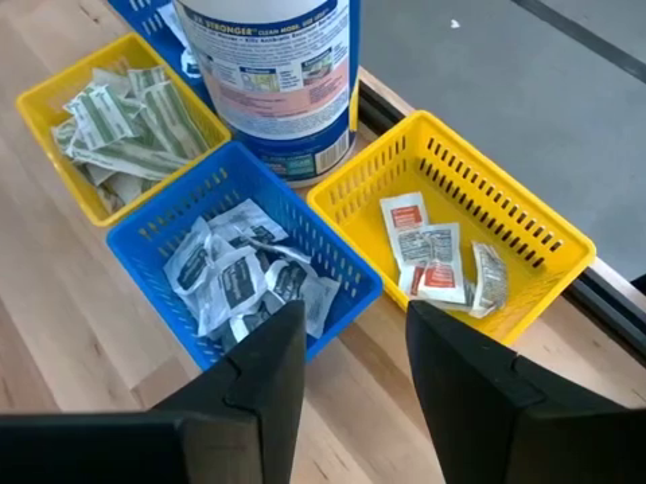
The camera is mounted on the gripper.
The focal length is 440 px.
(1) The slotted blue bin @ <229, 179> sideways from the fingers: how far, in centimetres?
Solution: 7.9 cm to the left
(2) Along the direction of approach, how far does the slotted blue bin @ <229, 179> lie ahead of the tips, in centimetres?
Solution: 22.5 cm
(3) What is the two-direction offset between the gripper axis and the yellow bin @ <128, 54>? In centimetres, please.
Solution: 17.4 cm to the left; 7.6 cm up
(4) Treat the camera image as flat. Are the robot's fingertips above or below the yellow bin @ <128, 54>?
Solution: below
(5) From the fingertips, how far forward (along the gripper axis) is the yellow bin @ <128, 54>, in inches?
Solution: 12.0 in
